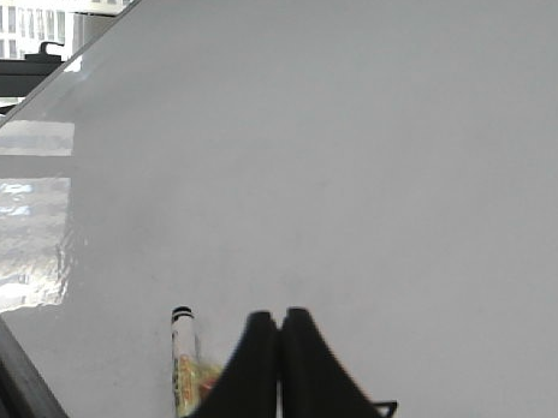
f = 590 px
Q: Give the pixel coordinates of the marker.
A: (182, 357)
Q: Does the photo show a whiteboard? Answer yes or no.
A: Yes
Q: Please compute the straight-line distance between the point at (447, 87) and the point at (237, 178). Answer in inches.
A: 7.3
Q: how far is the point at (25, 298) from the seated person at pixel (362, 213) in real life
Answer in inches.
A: Seated person not found
